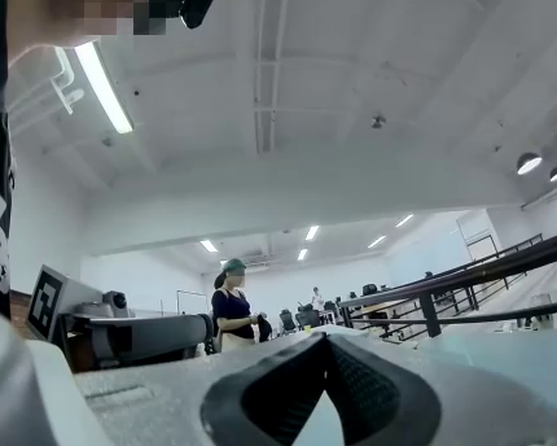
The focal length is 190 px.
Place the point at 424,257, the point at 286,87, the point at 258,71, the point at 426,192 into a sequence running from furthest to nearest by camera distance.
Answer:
the point at 424,257 → the point at 426,192 → the point at 286,87 → the point at 258,71

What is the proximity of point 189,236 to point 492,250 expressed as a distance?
7562 mm

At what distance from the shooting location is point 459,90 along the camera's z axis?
2.319 m

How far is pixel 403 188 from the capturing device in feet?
10.608

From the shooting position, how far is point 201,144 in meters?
3.122

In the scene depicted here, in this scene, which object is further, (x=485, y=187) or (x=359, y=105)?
(x=485, y=187)

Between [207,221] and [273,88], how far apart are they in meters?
1.992

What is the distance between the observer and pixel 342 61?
7.230ft

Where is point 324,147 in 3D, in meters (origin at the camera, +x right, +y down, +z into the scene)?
(0.804, -1.409, 3.446)

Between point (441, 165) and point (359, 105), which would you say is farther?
point (441, 165)

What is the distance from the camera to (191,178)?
3144 mm

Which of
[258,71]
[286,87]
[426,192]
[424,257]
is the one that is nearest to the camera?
[258,71]

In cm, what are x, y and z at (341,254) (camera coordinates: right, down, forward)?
(208.8, 106.3, 628.0)

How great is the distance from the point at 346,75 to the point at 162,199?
3.299m

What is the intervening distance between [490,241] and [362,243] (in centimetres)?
414.0

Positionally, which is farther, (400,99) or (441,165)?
(441,165)

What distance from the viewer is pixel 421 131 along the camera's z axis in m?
3.322

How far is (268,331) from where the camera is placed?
166.2cm

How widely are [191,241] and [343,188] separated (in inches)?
100.56

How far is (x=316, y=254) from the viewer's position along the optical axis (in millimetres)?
6372

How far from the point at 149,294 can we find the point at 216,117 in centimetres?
428.8

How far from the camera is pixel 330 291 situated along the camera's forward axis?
6049 millimetres

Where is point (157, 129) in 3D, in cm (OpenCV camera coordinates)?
(-183.0, -138.5, 268.6)
